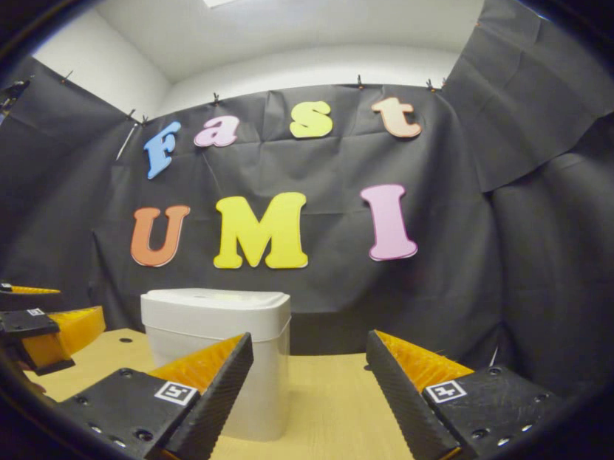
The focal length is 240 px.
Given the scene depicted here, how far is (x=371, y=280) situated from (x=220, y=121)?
1077mm

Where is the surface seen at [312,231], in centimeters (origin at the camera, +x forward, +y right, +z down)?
(79.9, 1.8, 0.6)

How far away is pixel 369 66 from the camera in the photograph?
156.0 centimetres

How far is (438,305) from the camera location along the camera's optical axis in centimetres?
66.8

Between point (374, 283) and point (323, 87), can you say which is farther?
point (323, 87)

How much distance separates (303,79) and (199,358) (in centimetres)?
215.1

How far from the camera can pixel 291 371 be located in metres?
0.564

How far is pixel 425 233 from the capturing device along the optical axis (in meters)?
0.722

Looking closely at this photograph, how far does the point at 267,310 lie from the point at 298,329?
53.2 cm

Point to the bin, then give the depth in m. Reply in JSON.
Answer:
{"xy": [260, 373], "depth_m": 0.224}

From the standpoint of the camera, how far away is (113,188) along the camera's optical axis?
3.049 ft

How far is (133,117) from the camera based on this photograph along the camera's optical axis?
3.656 feet

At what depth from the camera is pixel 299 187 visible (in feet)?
2.803

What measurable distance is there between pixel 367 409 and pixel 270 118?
123.2 cm

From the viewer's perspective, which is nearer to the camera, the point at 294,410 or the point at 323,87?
the point at 294,410

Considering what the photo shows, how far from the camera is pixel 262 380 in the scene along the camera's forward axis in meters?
0.222

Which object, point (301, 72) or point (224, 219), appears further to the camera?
point (301, 72)

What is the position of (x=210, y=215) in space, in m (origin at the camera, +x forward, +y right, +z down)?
(0.867, -0.378, -0.067)
